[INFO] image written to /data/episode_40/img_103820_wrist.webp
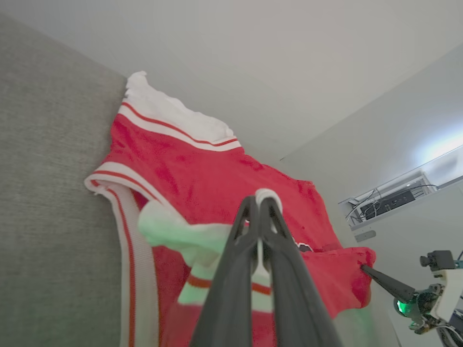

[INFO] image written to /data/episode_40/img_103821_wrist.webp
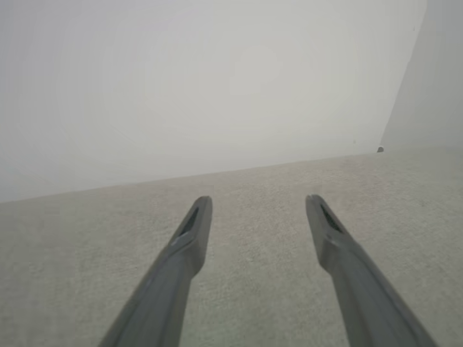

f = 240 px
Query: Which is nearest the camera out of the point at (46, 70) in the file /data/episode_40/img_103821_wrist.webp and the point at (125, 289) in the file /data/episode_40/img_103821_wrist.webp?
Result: the point at (125, 289) in the file /data/episode_40/img_103821_wrist.webp
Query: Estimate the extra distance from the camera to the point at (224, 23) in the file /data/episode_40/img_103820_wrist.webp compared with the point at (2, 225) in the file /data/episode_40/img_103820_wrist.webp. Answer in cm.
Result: approx. 23.5 centimetres
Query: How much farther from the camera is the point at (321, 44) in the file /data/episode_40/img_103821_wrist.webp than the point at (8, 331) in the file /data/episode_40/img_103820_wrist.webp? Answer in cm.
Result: 34.3 centimetres
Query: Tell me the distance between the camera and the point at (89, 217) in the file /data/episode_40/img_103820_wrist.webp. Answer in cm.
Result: approx. 17.2 centimetres
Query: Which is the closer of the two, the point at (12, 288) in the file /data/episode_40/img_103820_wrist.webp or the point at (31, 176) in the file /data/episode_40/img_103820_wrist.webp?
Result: the point at (12, 288) in the file /data/episode_40/img_103820_wrist.webp
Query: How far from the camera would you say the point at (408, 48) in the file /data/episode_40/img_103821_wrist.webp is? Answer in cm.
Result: approx. 52.9 centimetres
